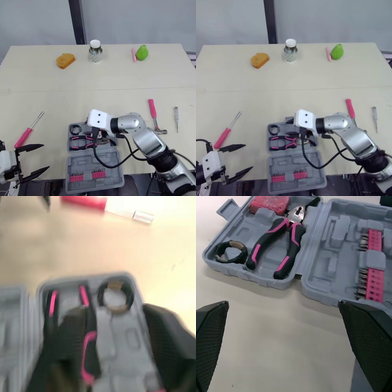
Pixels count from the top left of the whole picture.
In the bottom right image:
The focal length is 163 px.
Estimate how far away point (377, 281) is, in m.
0.175
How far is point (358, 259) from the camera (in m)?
0.205
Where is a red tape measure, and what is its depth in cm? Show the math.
Position in the image: (269, 202)
Edges: (249, 204), (288, 204)
Span in pixels = 288 - 249 = 39 px
True span ~ 6.5 cm
Distance = focal length * true span / span in pixels = 163 * 6.5 / 39 = 27.2 cm
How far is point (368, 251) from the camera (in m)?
0.198
